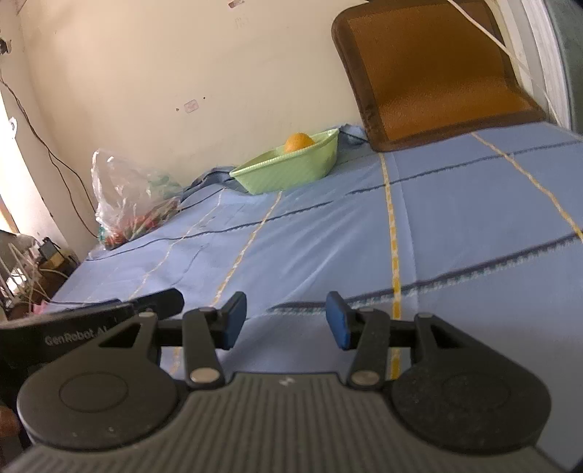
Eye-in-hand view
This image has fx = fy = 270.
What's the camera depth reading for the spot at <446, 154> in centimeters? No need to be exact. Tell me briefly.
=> The z-distance from the camera to the spot at <446, 154> is 29 centimeters.
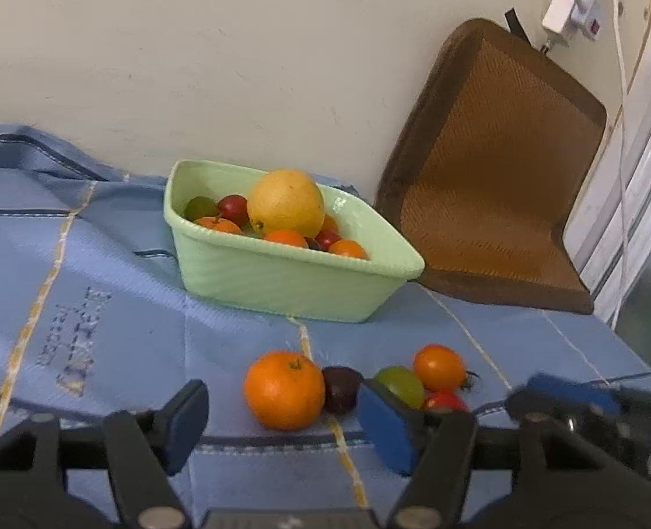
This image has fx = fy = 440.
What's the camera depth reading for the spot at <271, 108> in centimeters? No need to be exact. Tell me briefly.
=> The z-distance from the camera to the spot at <271, 108> is 38 centimeters.
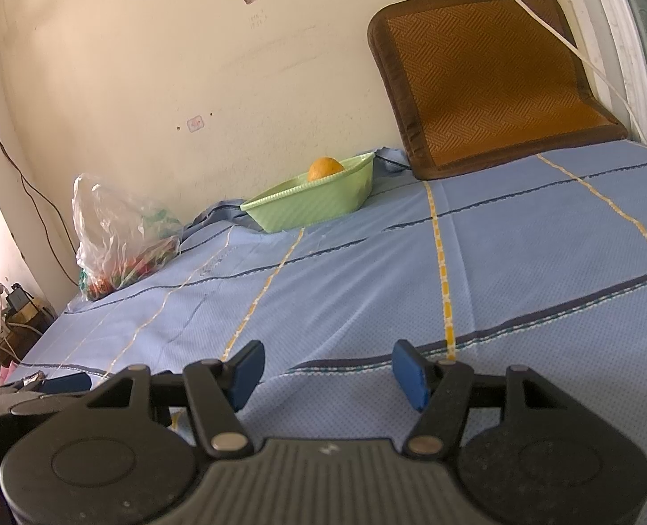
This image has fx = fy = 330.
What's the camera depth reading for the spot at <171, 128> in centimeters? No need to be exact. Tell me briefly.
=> The z-distance from the camera to the spot at <171, 128> is 55 centimeters.
